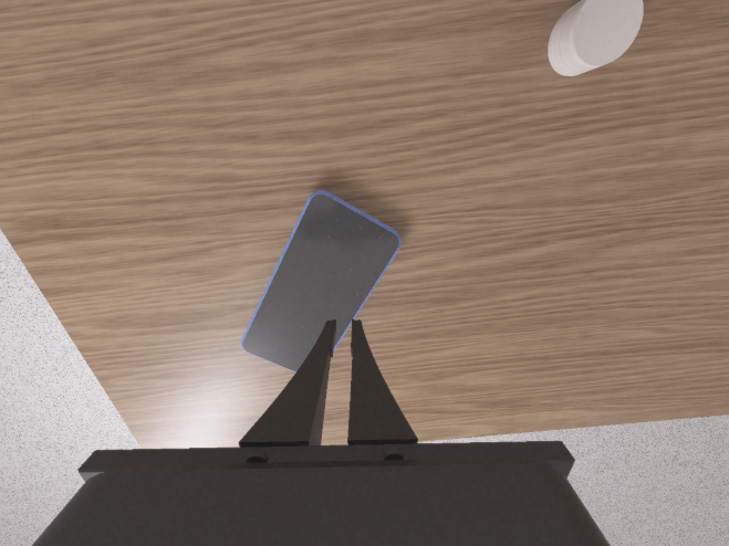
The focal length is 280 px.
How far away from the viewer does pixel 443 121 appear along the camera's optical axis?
0.600ft

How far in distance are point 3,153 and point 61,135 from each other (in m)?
0.043

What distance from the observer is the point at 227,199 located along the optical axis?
0.197 m

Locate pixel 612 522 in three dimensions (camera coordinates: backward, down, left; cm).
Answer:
(-159.0, 145.9, -144.4)

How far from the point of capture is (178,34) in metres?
0.162

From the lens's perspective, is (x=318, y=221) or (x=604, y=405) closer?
(x=318, y=221)

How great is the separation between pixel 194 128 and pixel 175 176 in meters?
0.035

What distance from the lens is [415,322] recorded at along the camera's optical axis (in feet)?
0.790

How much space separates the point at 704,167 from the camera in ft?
0.652

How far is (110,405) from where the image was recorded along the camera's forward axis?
115.0 cm

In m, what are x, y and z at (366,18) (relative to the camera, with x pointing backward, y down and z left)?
(-0.162, -0.146, -0.001)

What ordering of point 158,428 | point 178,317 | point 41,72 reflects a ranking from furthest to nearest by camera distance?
point 158,428 → point 178,317 → point 41,72

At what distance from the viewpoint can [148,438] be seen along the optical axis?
0.941 feet

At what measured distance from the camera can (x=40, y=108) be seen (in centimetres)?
17.4

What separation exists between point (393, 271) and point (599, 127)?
16.7 cm

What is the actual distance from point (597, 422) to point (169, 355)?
0.439 metres

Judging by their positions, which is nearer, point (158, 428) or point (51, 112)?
point (51, 112)
